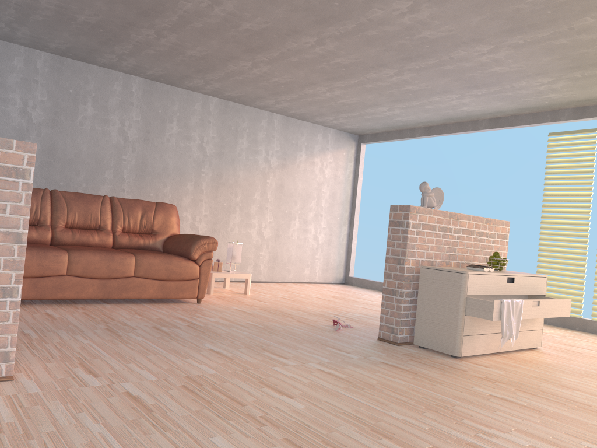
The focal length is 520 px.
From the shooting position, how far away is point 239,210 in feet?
23.7

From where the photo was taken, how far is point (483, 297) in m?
3.97

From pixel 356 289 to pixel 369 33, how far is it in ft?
14.4

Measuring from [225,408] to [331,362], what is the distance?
1.09 metres

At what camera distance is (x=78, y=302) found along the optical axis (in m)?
4.43

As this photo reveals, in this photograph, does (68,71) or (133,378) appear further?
(68,71)

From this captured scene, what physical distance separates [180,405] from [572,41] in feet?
12.9

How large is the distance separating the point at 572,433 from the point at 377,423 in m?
0.89

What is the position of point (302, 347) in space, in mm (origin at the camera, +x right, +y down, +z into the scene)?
(30, 836, 3489)

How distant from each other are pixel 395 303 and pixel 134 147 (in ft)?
12.8

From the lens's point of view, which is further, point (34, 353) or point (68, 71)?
point (68, 71)

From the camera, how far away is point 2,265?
225cm

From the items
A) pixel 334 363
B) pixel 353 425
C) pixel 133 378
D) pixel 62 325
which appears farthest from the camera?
pixel 62 325

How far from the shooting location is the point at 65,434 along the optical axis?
1.78 m

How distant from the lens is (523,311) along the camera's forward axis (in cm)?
368

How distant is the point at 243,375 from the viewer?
106 inches

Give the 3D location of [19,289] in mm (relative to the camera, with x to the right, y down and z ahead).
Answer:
(-1237, 291, 2292)

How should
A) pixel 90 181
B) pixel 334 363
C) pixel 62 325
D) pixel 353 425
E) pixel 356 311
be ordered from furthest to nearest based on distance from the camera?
pixel 90 181, pixel 356 311, pixel 62 325, pixel 334 363, pixel 353 425

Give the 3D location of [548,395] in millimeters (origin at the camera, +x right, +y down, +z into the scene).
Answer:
(1391, 954, 2871)

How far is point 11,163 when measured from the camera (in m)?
2.25

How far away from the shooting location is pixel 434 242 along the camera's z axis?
408 cm

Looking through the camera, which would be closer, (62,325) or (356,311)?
(62,325)

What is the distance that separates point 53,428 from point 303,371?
4.56ft
